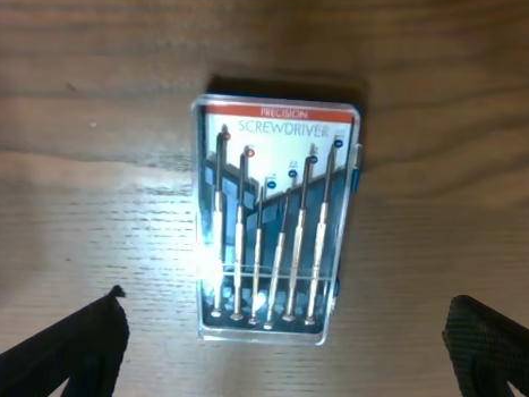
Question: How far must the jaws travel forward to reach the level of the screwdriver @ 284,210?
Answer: 8.8 centimeters.

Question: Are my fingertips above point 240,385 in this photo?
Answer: Yes.

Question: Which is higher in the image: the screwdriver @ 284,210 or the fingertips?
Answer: The screwdriver @ 284,210.

